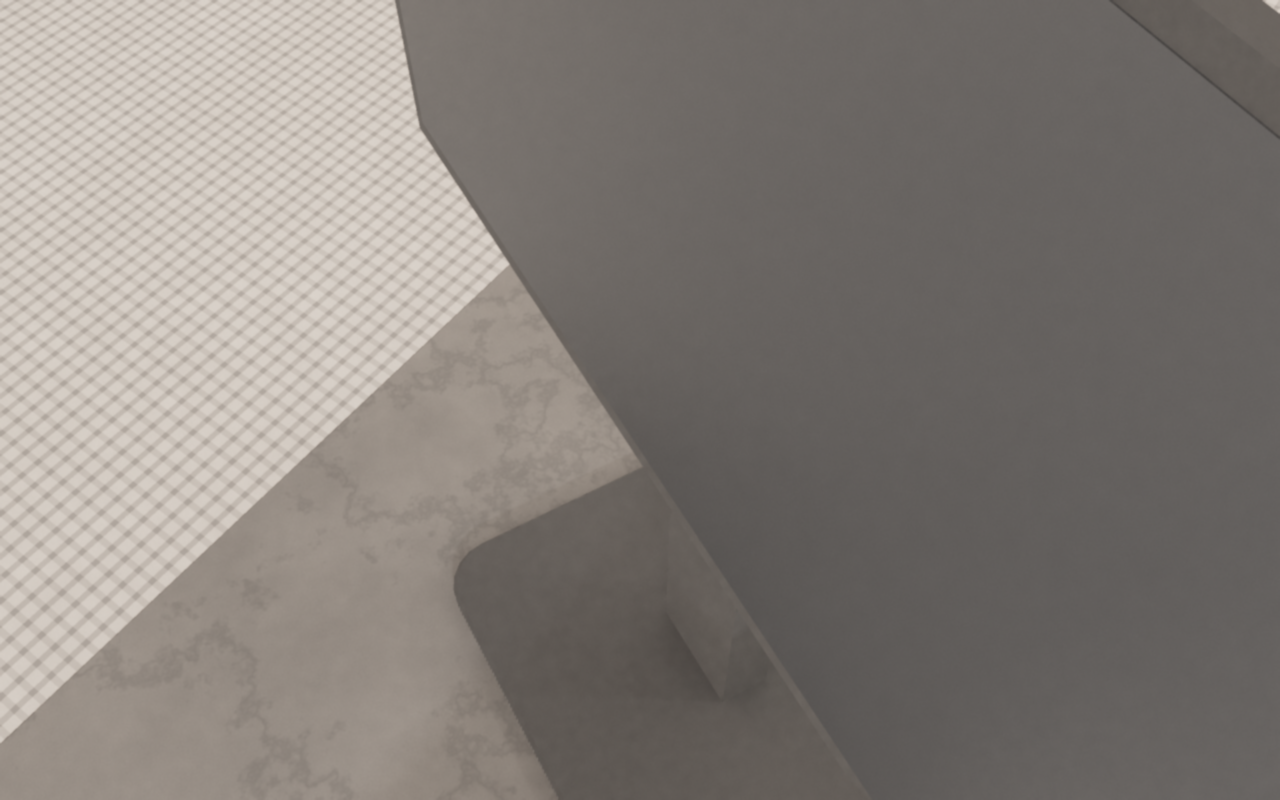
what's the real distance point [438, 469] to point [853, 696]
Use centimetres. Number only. 34.5
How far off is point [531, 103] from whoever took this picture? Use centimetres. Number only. 44.5
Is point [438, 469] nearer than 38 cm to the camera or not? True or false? False.
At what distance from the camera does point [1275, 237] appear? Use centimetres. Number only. 17.0
